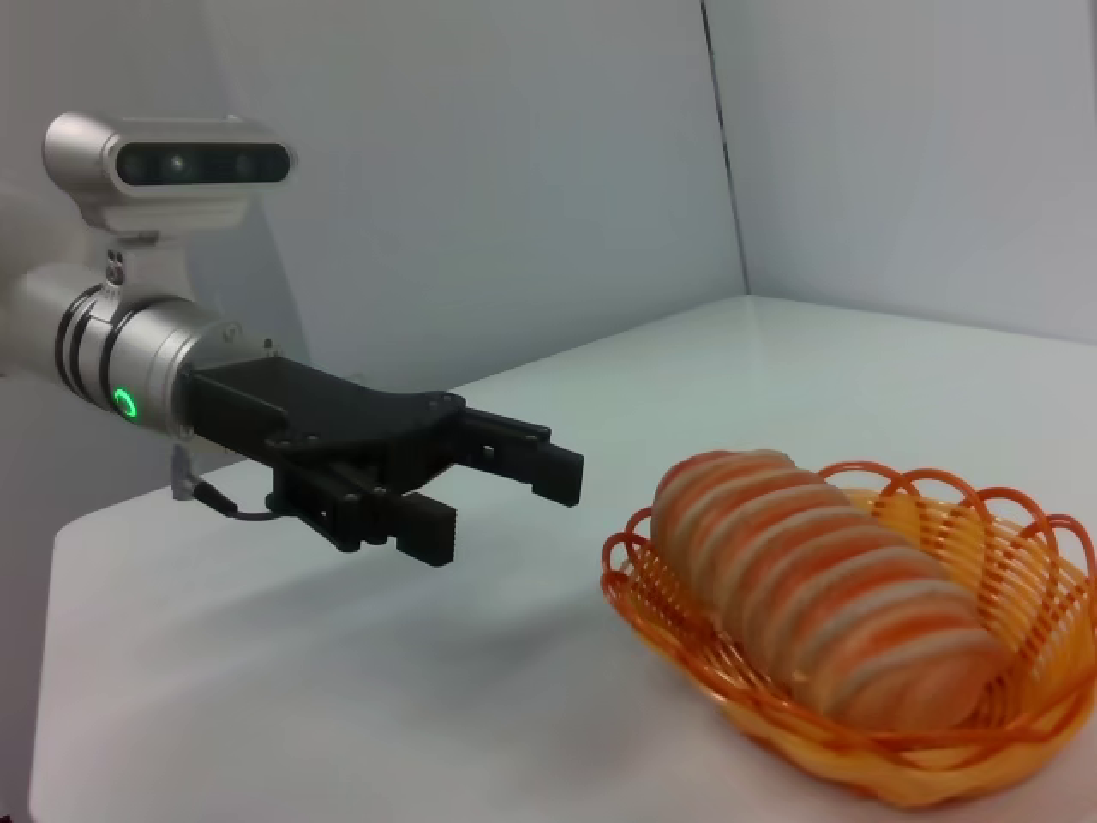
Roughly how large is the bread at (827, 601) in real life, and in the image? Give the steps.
Actual size ~ 14.0 cm
Endpoints: (662, 479), (973, 709)
Size in the image = sqrt((973 - 662)**2 + (709 - 479)**2) = 387 px
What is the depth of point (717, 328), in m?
0.896
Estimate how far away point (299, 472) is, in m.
0.359
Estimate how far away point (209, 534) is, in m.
0.693
